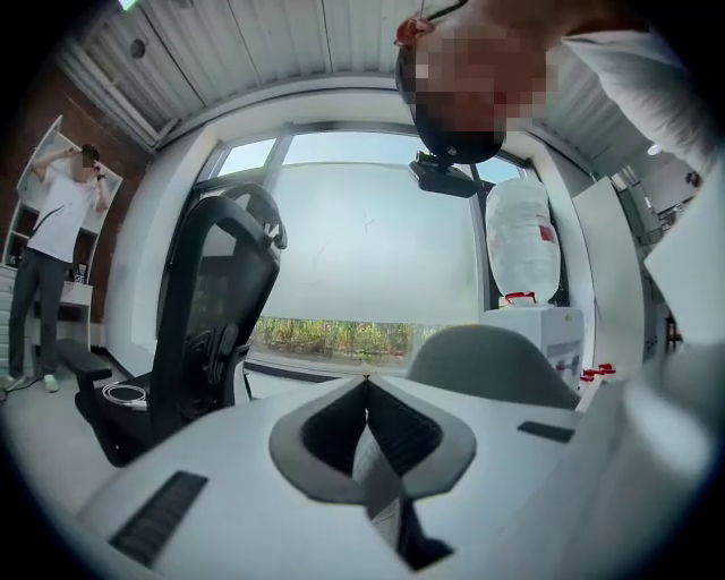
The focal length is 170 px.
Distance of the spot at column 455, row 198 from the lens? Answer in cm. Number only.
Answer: 111.9
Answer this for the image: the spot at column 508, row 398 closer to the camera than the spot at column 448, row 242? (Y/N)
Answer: Y
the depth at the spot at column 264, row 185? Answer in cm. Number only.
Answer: 109.8
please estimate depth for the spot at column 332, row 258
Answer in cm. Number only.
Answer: 108.6
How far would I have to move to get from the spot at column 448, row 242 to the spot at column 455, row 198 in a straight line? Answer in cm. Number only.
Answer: 40.1
